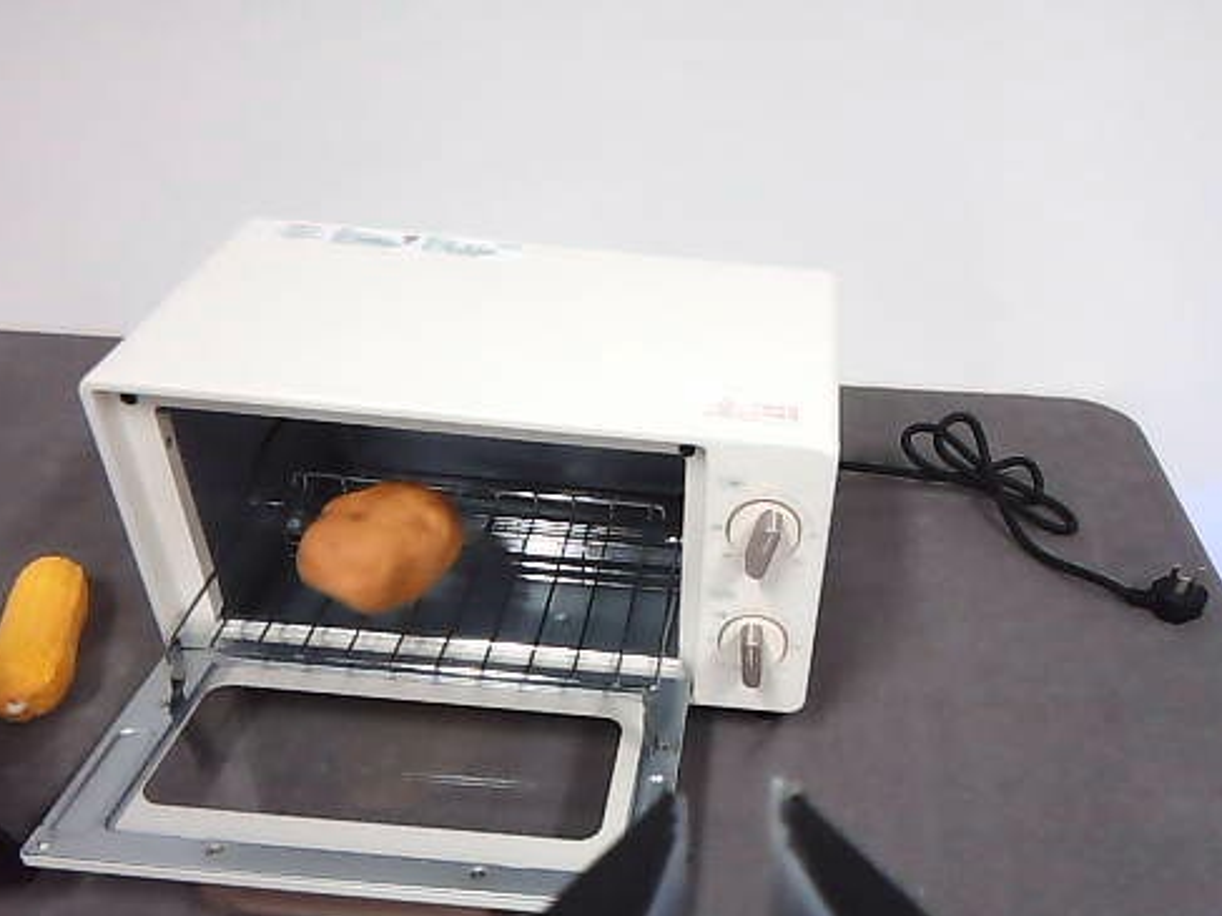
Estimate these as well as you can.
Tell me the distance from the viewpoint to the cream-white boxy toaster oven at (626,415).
54.5 centimeters

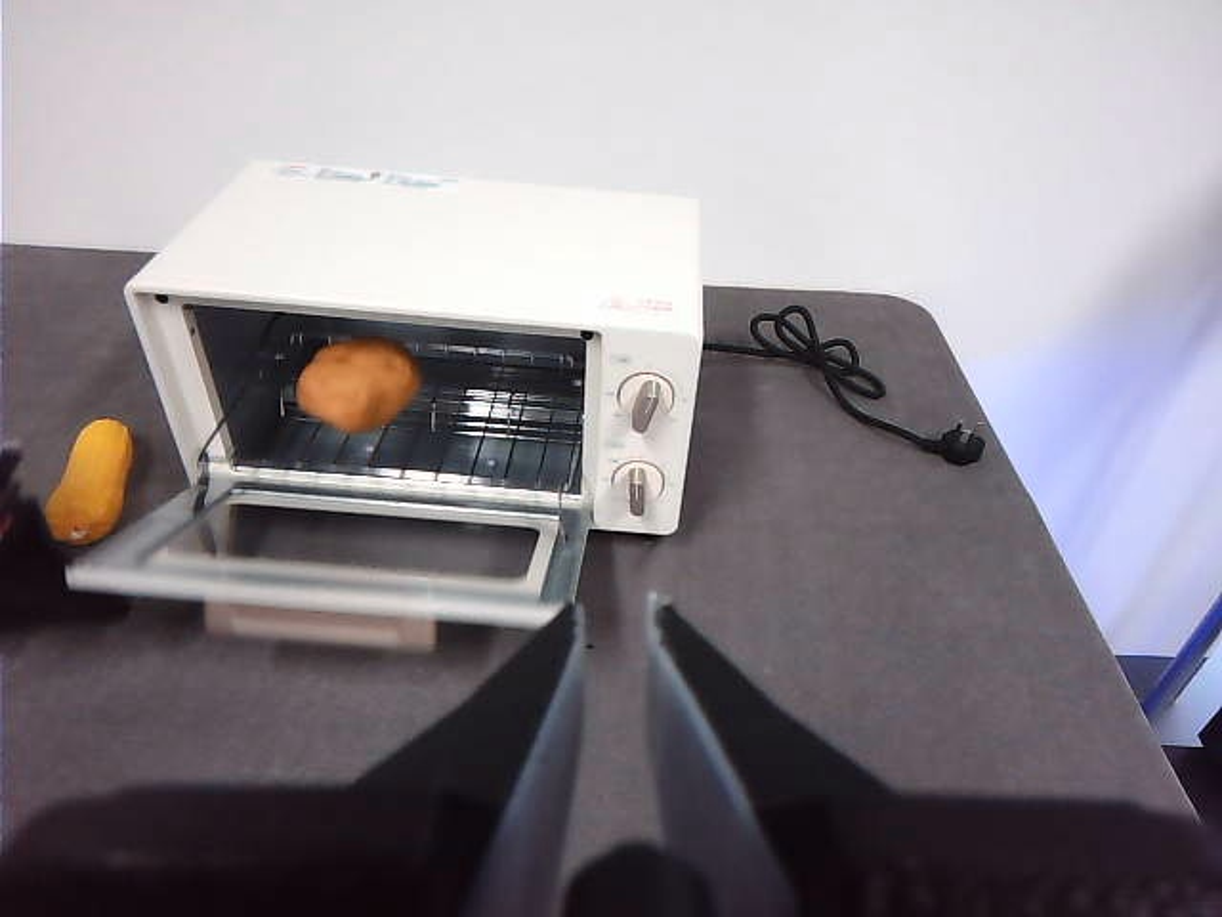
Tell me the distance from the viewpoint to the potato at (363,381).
58.5 centimeters

